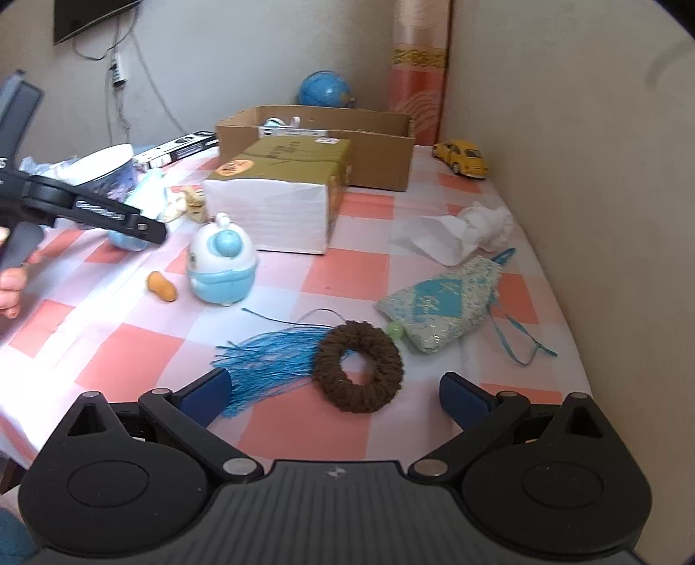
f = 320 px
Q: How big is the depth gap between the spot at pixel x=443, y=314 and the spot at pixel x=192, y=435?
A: 10.5cm
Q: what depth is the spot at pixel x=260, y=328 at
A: 18.5cm
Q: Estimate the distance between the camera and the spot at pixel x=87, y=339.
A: 16.7cm
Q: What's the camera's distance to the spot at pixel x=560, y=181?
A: 22.3cm
